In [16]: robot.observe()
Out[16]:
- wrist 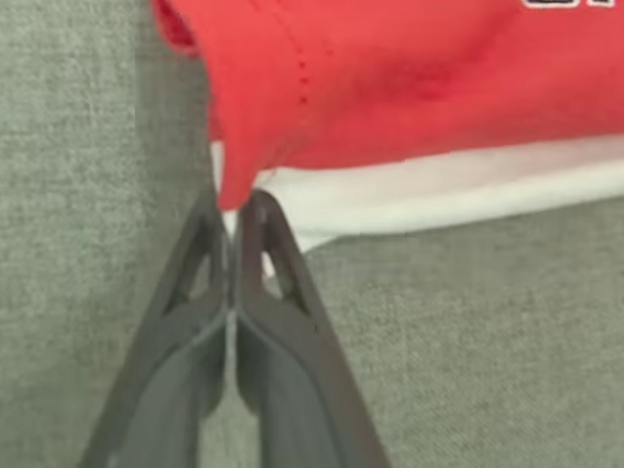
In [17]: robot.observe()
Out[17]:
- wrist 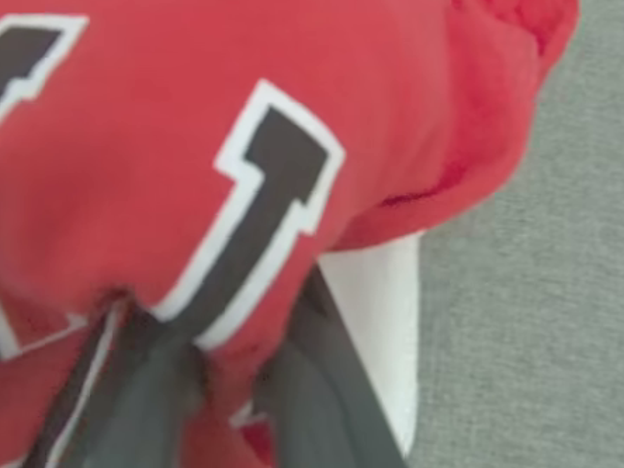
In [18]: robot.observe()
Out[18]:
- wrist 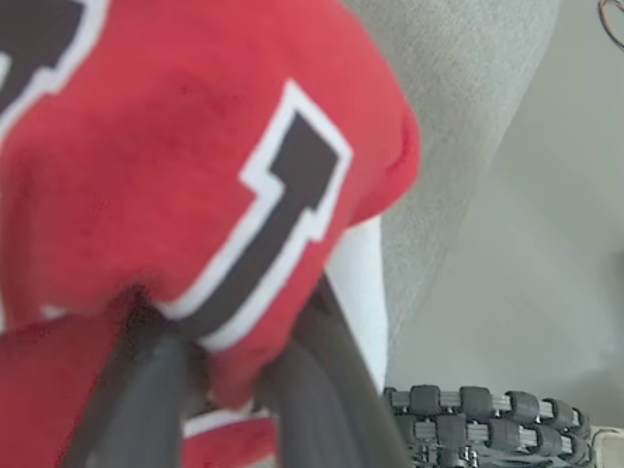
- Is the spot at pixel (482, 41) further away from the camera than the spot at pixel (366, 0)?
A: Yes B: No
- A
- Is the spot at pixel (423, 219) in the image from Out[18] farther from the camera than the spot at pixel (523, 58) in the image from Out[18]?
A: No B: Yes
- A
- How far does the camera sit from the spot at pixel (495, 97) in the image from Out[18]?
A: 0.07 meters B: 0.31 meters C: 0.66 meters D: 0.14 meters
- B
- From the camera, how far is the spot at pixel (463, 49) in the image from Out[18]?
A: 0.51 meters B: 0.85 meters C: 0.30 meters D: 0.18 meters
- C
